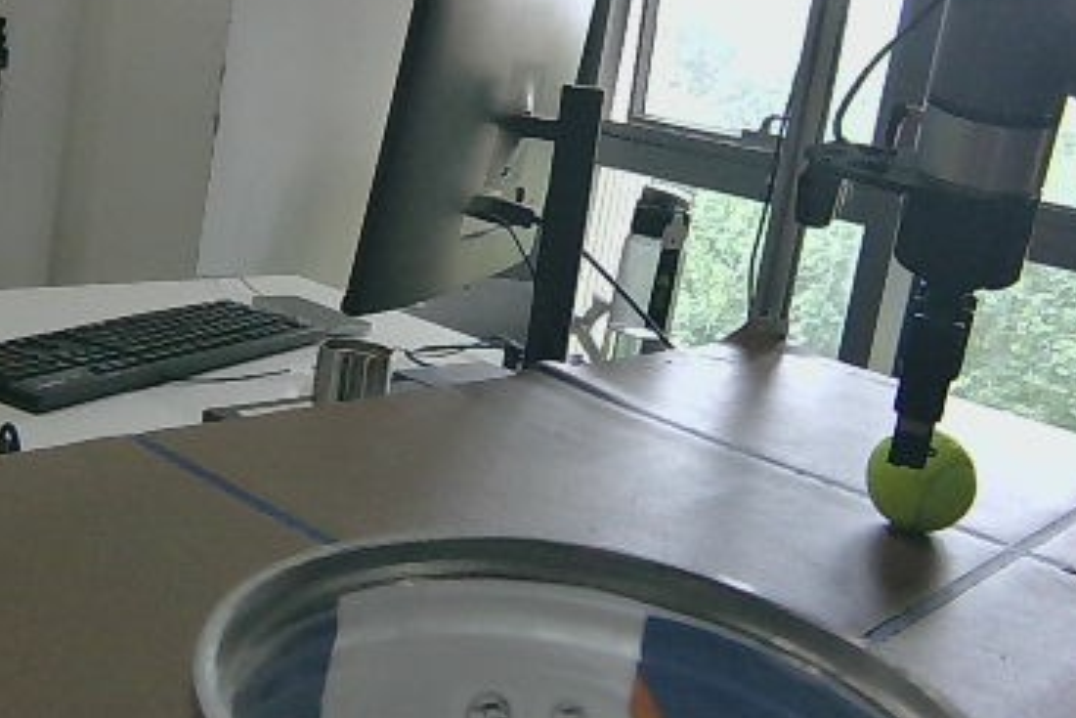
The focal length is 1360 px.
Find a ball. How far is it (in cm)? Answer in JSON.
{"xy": [925, 499], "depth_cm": 85.0}
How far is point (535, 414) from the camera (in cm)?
100.3
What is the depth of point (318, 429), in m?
0.888
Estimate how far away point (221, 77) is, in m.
2.448
